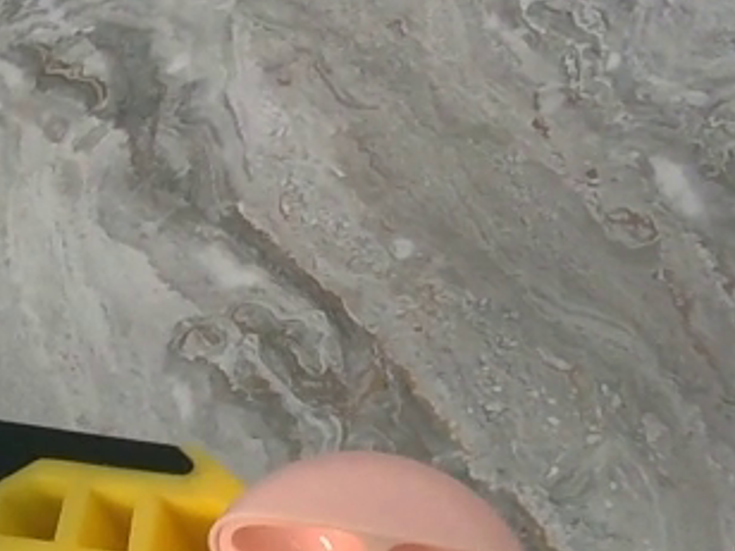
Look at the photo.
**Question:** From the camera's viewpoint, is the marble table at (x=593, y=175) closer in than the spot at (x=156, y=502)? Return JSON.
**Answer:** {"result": false}

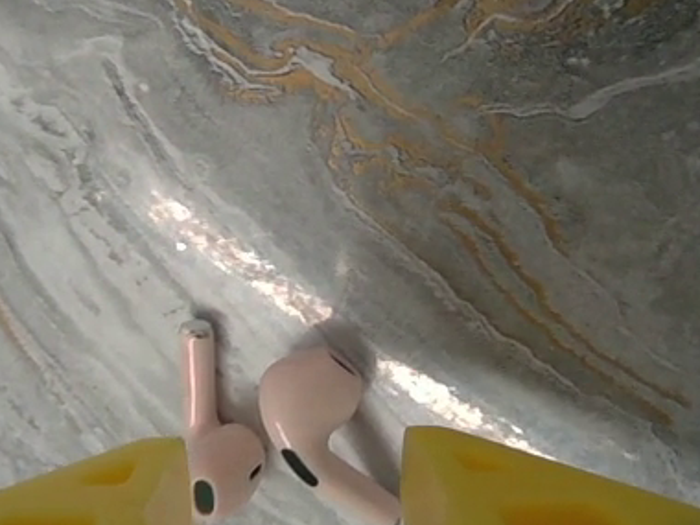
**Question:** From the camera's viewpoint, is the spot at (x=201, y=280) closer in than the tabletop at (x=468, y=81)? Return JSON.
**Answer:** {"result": false}

